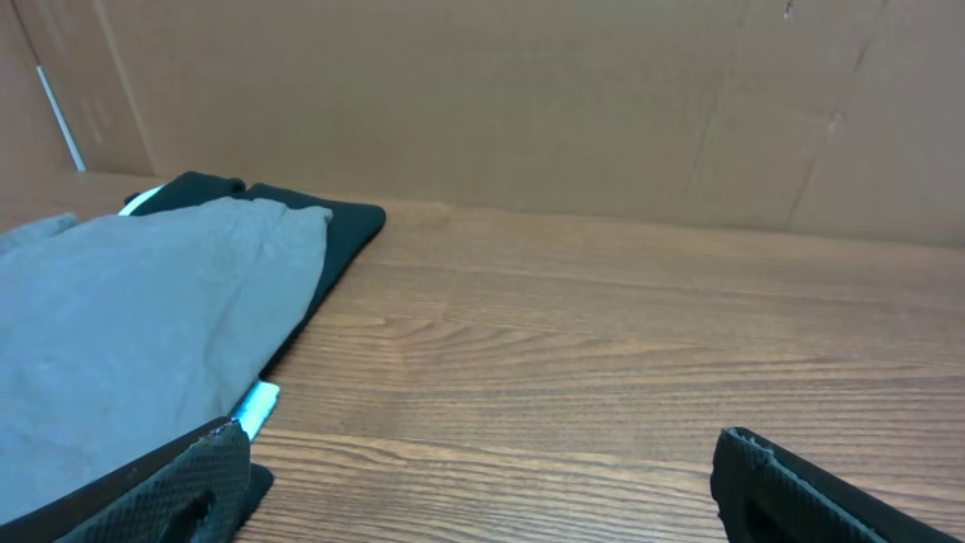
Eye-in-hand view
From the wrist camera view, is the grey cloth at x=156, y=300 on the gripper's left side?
yes
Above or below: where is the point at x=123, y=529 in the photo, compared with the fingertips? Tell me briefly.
In the photo, the point at x=123, y=529 is below the fingertips.
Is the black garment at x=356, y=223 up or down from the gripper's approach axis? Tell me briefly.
Move the gripper down.
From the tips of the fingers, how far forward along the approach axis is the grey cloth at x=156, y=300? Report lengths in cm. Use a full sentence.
The gripper's remaining advance to be level with the grey cloth at x=156, y=300 is 20.0 cm.
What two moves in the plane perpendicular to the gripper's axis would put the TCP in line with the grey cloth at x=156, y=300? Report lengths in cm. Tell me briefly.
Shift 21.0 cm to the left and 8.1 cm down.
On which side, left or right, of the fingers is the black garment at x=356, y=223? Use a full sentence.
To reach the black garment at x=356, y=223, the hand has to go left.
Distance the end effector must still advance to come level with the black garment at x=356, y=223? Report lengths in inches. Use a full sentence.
The forward distance from the fingertips along the tool axis to the black garment at x=356, y=223 is 15.9 in.
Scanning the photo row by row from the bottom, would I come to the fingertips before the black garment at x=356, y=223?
Yes.
